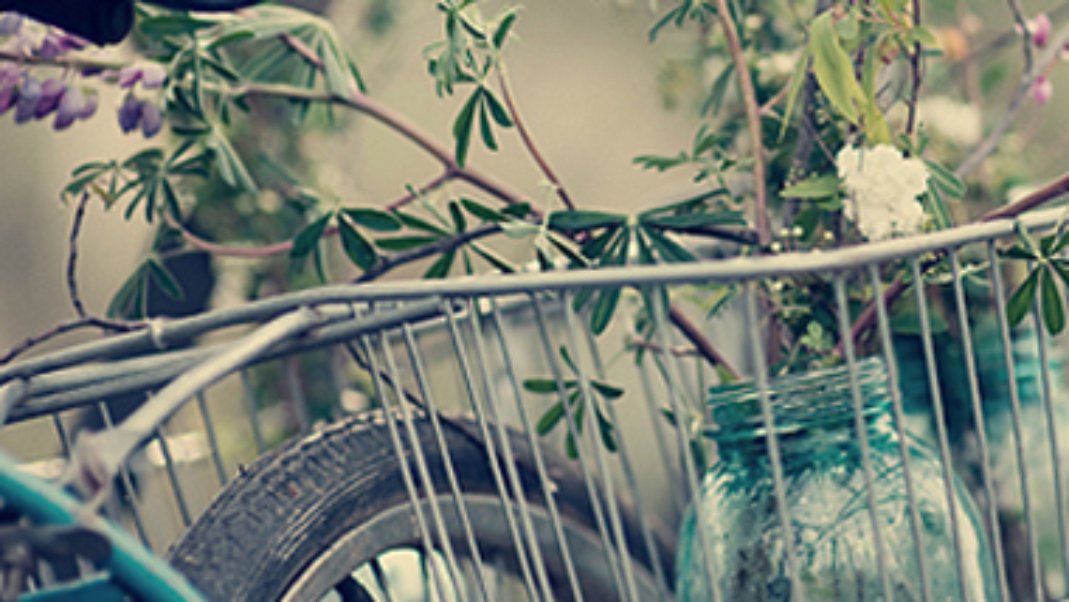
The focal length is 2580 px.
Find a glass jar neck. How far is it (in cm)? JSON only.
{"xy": [803, 406], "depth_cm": 95.0}
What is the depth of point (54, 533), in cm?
78.9
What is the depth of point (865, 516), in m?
0.946
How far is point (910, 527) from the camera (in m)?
0.945
